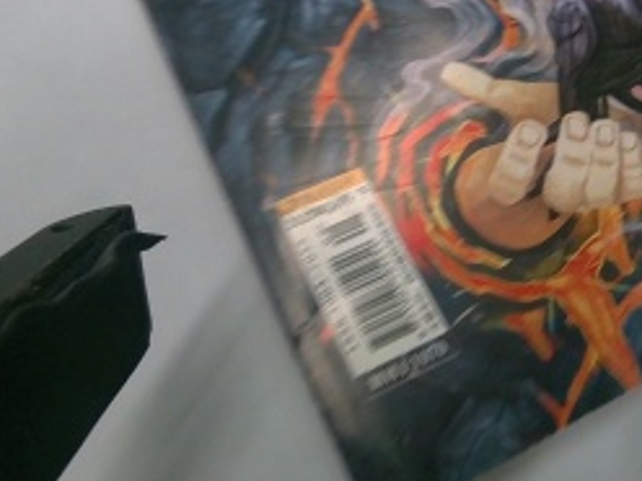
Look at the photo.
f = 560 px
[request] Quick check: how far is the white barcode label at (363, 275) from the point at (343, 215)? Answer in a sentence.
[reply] The estimated distance from the point at (343, 215) to the white barcode label at (363, 275) is 1.5cm.
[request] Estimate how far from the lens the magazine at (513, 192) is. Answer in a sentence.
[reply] The z-distance from the camera to the magazine at (513, 192) is 12.7cm.
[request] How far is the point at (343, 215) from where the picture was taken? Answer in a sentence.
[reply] The camera is separated from the point at (343, 215) by 12.8cm.
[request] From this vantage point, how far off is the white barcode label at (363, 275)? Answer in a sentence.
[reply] The white barcode label at (363, 275) lies at roughly 12.4cm from the camera.
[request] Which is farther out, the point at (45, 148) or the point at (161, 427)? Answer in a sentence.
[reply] Of the two, the point at (45, 148) and the point at (161, 427), the farther is the point at (45, 148).
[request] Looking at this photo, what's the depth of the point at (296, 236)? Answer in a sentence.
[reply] The depth of the point at (296, 236) is 12.8cm.
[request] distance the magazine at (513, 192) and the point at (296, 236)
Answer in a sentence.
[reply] The segment joining the magazine at (513, 192) and the point at (296, 236) has a length of 5.1cm.
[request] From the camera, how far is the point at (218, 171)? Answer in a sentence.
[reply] Along the camera's viewing axis, the point at (218, 171) is 13.4cm out.
